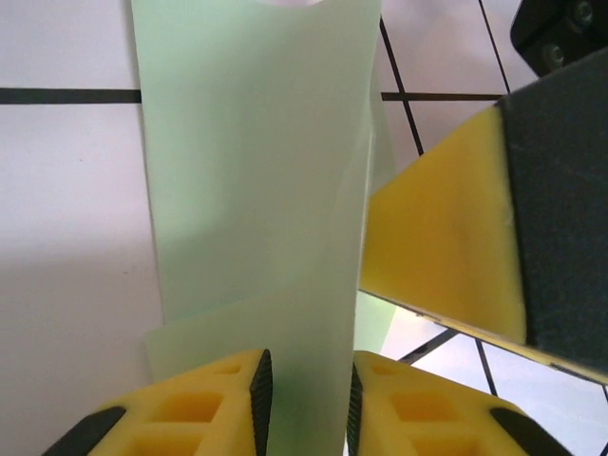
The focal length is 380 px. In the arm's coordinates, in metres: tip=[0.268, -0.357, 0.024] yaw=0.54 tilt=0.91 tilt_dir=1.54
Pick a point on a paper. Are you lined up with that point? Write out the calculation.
Paper: at (257, 161)
Going straight down, the gripper lands at: (295, 365)
Gap right in the image: about -0.009 m
Gap up in the image: about 0.059 m
Image right, in the arm's axes = (cos(yaw), sin(yaw)) = (cos(0.54), sin(0.54)) = (0.858, 0.514)
Image up, in the arm's axes = (-sin(yaw), cos(yaw)) = (-0.514, 0.858)
Move = gap right * image right + gap up * image up = -0.009 * (0.858, 0.514) + 0.059 * (-0.514, 0.858) = (-0.038, 0.046) m
Goal = tip + move = (0.268, -0.357) + (-0.038, 0.046) = (0.230, -0.311) m
Distance to move = sqrt((-0.038)^2 + 0.046^2) = 0.060 m
Lined up (within 0.02 m)? 0.060 >= 0.02, so no
